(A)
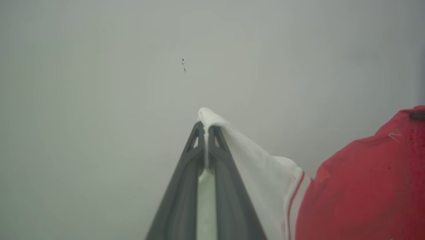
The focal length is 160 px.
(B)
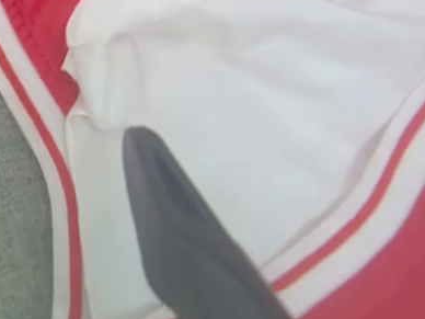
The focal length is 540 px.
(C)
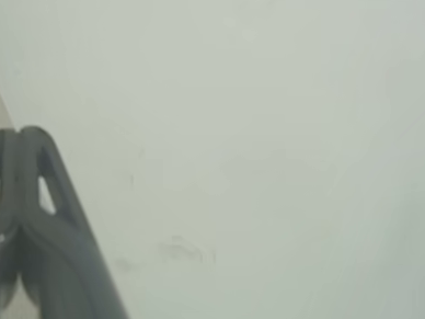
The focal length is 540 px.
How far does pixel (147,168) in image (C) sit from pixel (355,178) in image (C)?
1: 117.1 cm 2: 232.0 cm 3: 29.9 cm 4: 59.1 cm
3
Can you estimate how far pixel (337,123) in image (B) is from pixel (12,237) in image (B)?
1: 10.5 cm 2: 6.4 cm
1
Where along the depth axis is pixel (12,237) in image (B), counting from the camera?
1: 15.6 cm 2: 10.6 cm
1
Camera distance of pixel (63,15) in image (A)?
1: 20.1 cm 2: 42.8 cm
2
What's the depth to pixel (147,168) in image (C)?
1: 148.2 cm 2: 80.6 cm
2
